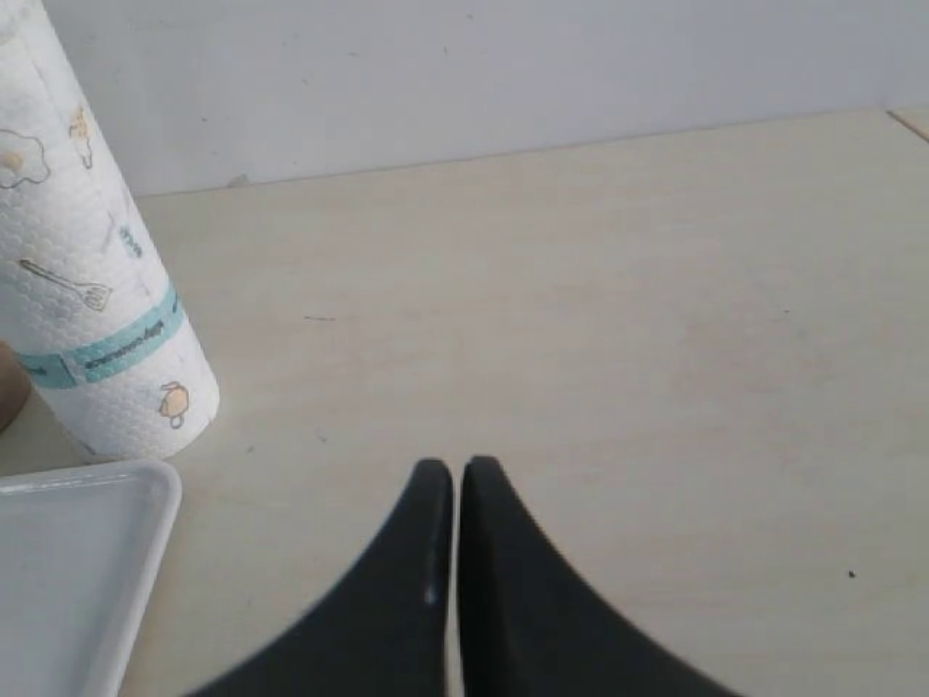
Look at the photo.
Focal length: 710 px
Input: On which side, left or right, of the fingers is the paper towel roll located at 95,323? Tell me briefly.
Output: To reach the paper towel roll located at 95,323, the hand has to go left.
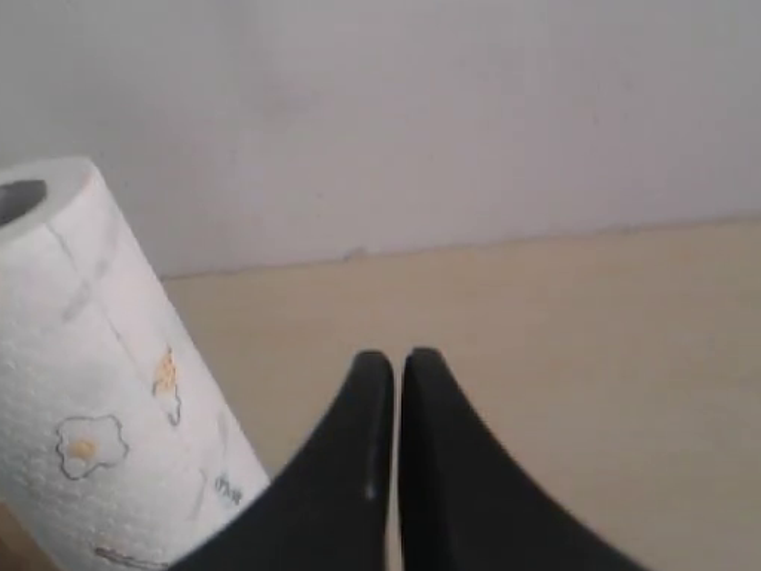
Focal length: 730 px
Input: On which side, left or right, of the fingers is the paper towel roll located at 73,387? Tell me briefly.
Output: To reach the paper towel roll located at 73,387, the hand has to go left.
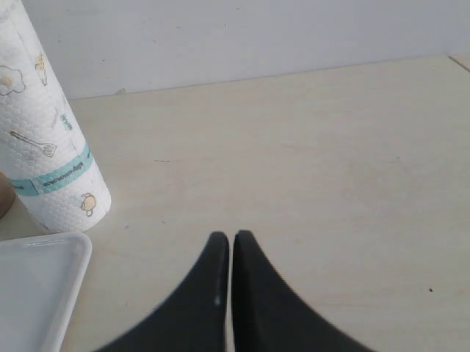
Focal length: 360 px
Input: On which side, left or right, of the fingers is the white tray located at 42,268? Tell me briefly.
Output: To reach the white tray located at 42,268, the hand has to go left.
